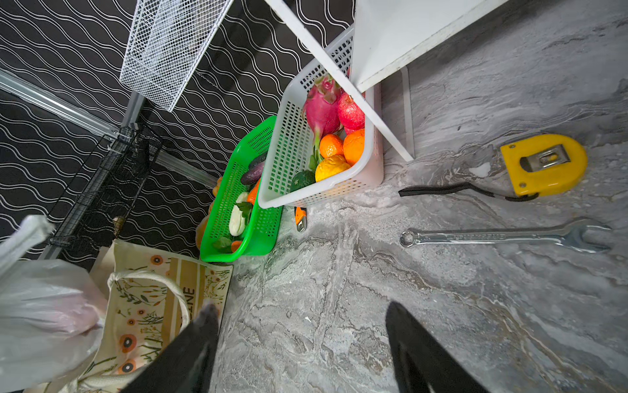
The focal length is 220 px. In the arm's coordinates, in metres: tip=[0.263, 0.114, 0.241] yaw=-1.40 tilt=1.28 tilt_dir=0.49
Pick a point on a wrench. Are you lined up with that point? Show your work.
Wrench: pixel (503, 234)
Spot straight below the gripper: (463, 350)
Gap right in the image ~ 0.077 m
Gap up in the image ~ 0.090 m
Image right, in the arm's axes = (cos(yaw), sin(yaw)) = (cos(-1.40), sin(-1.40)) = (0.170, -0.985)
Image up, in the arm's axes = (-sin(yaw), cos(yaw)) = (0.985, 0.170)
Move = gap right * image right + gap up * image up = 0.077 * (0.170, -0.985) + 0.090 * (0.985, 0.170) = (0.102, -0.061) m
New position = tip + move = (0.263, 0.114) + (0.102, -0.061) = (0.365, 0.053) m
Length of the move = sqrt(0.102**2 + (-0.061)**2) = 0.119 m
Lined up (within 0.02 m)? 0.119 >= 0.02, so no
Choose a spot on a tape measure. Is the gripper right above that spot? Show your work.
Tape measure: pixel (544, 163)
Spot straight below the gripper: (463, 350)
Gap right in the image ~ 0.135 m
Gap up in the image ~ 0.132 m
Image right, in the arm's axes = (cos(yaw), sin(yaw)) = (cos(-1.40), sin(-1.40)) = (0.170, -0.985)
Image up, in the arm's axes = (-sin(yaw), cos(yaw)) = (0.985, 0.170)
Move = gap right * image right + gap up * image up = 0.135 * (0.170, -0.985) + 0.132 * (0.985, 0.170) = (0.153, -0.111) m
New position = tip + move = (0.263, 0.114) + (0.153, -0.111) = (0.416, 0.003) m
Length of the move = sqrt(0.153**2 + (-0.111)**2) = 0.189 m
Lined up (within 0.02 m)? 0.189 >= 0.02, so no
